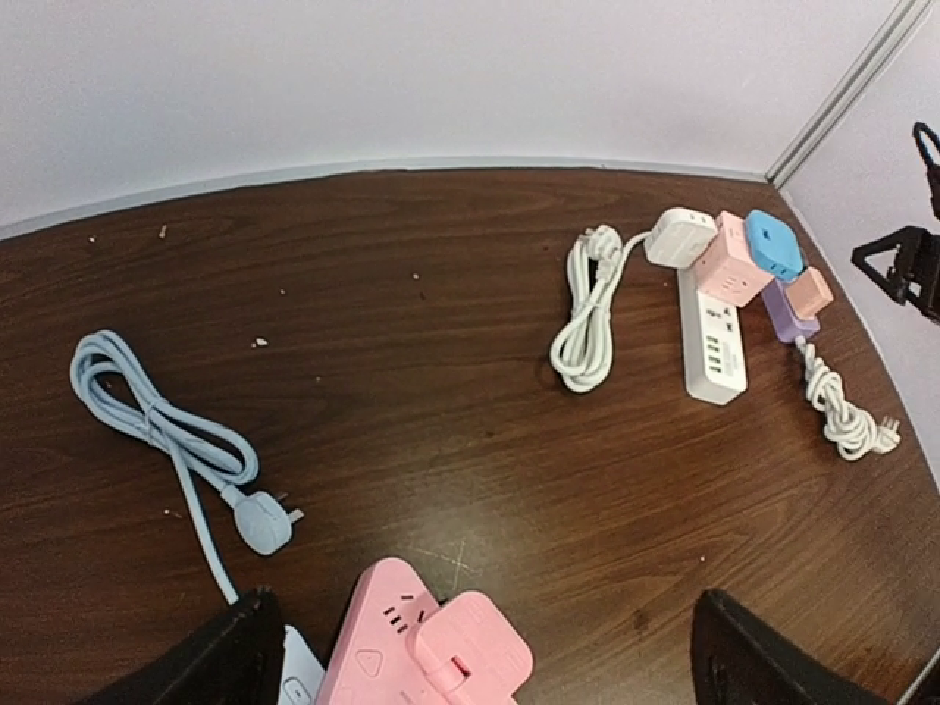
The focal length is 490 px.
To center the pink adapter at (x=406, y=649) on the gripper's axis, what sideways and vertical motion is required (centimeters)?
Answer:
left: 4.5 / down: 15.7
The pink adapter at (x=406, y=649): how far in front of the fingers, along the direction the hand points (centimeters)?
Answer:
9.3
